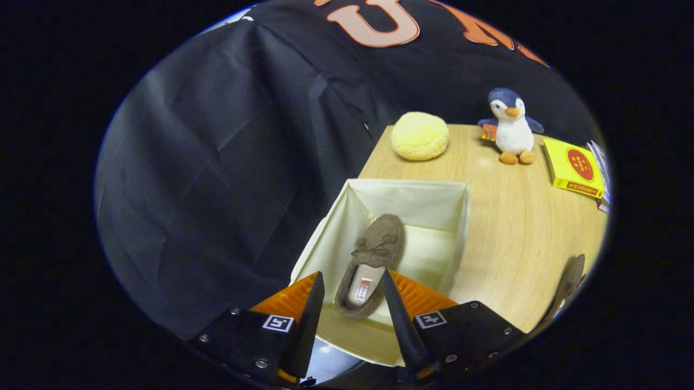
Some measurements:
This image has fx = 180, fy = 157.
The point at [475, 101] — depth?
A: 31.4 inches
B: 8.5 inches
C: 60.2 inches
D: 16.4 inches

D

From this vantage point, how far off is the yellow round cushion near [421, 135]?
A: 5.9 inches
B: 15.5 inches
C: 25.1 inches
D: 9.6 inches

B

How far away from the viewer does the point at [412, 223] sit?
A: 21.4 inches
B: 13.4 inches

B

